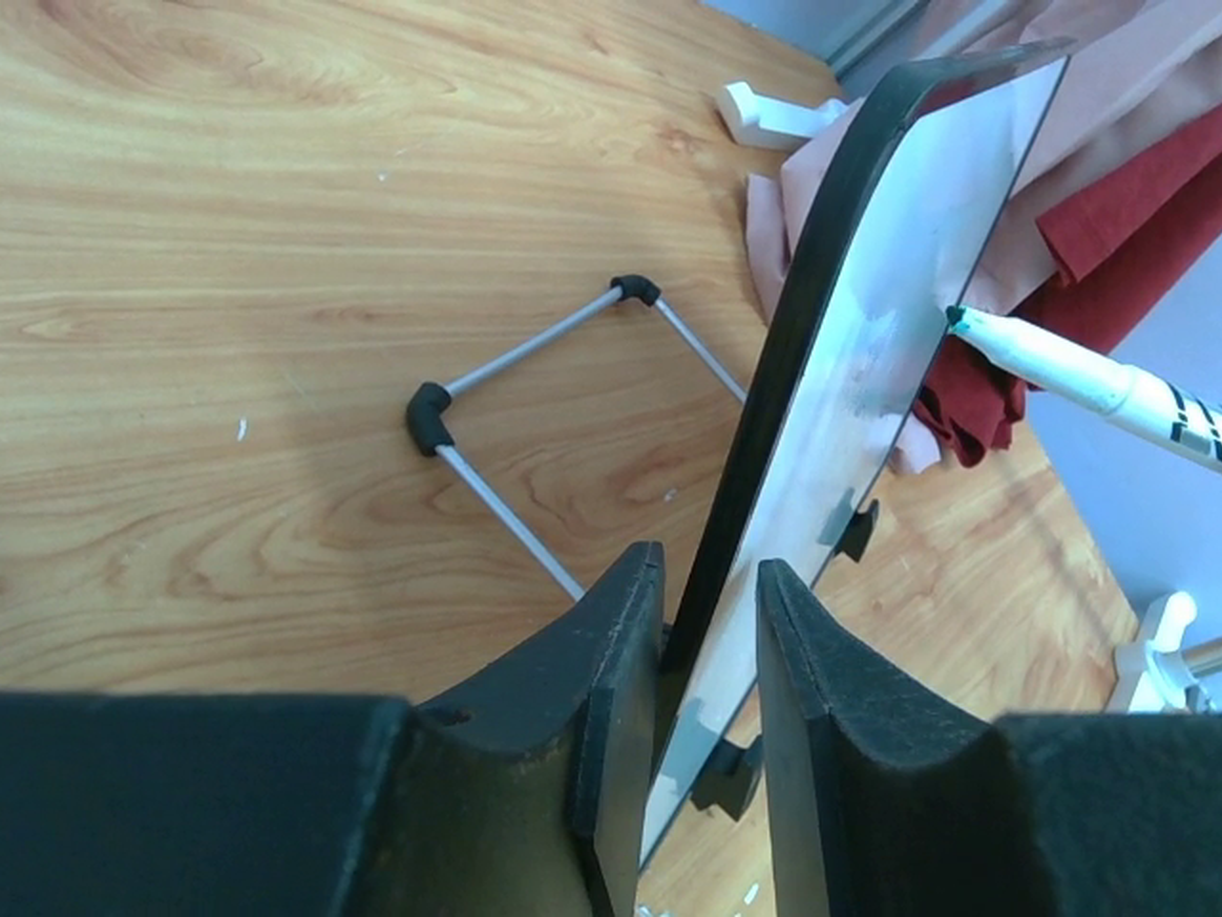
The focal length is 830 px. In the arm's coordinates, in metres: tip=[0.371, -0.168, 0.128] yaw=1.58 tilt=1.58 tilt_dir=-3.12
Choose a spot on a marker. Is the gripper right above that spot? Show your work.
Marker: at (1110, 386)
Spot straight below the gripper: (707, 569)
Offset right in the image ≈ 0.023 m
Offset up in the image ≈ 0.012 m
Image right, in the arm's axes = (cos(yaw), sin(yaw)) = (cos(1.58), sin(1.58)) = (-0.009, 1.000)
Image up, in the arm's axes = (-sin(yaw), cos(yaw)) = (-1.000, -0.009)
Move = offset right × image right + offset up × image up = 0.023 × (-0.009, 1.000) + 0.012 × (-1.000, -0.009) = (-0.012, 0.023) m
Goal = tip + move = (0.371, -0.168) + (-0.012, 0.023) = (0.359, -0.145) m
Length of the move = √((-0.012)² + 0.023²) = 0.026 m
Lined up (within 0.02 m)? 0.026 ≥ 0.02, so no
